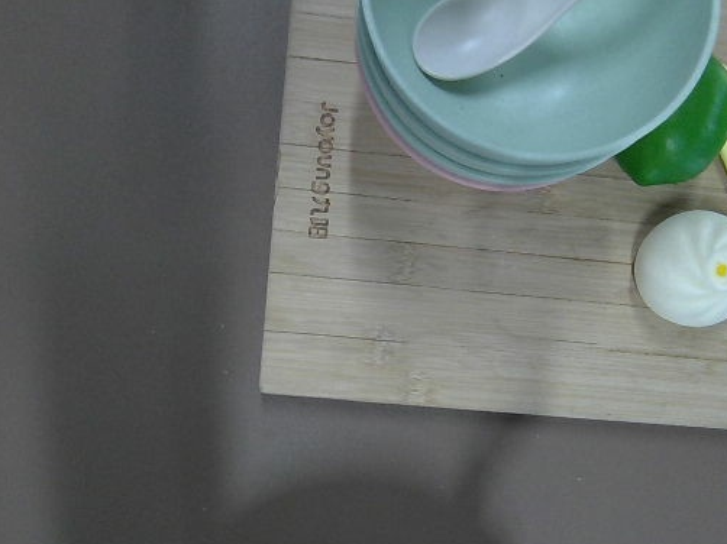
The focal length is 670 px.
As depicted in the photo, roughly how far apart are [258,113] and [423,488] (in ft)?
0.741

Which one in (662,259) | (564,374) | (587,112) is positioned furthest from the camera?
(564,374)

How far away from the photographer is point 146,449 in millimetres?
364

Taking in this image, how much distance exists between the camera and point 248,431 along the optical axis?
0.366m

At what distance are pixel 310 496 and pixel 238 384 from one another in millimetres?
75

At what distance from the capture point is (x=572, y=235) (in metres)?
0.359

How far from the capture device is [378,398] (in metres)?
0.355

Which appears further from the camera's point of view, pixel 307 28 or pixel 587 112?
pixel 307 28

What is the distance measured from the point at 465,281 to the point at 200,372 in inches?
5.99

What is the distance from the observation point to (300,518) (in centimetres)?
36.8

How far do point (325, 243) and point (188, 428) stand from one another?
0.416 feet

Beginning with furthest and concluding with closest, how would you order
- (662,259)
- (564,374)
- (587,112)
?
1. (564,374)
2. (662,259)
3. (587,112)

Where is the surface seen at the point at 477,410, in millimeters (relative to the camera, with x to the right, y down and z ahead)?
(61, 75, 358)

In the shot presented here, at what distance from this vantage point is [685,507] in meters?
0.378

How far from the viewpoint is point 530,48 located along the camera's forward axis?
0.999 ft

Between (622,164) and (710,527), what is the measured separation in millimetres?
217

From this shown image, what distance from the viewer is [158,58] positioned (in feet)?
1.189

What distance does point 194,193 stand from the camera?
36.4 cm

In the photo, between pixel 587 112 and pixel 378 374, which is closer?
pixel 587 112

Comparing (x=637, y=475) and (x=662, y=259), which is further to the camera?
(x=637, y=475)

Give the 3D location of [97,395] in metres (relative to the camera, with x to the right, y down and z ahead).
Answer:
(-0.144, 0.067, 0.363)

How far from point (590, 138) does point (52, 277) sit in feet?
0.915

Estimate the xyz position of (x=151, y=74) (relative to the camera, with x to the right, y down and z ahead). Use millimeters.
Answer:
(-113, -105, 362)
